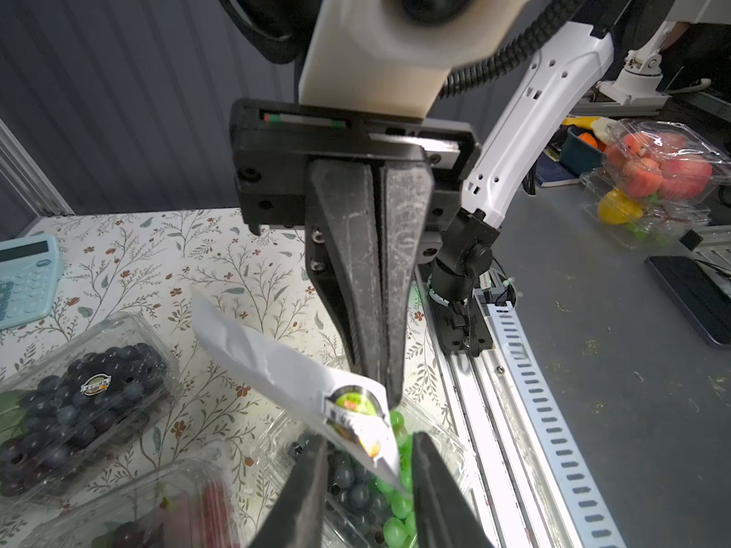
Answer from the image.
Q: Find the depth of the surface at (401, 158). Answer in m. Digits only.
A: 0.113
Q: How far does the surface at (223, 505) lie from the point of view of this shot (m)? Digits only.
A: 0.269
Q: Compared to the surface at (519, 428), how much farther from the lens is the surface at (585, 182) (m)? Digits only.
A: 0.251
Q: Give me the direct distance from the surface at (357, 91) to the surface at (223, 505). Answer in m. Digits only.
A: 0.321
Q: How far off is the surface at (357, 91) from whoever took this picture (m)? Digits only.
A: 0.109
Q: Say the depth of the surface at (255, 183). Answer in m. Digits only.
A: 0.114
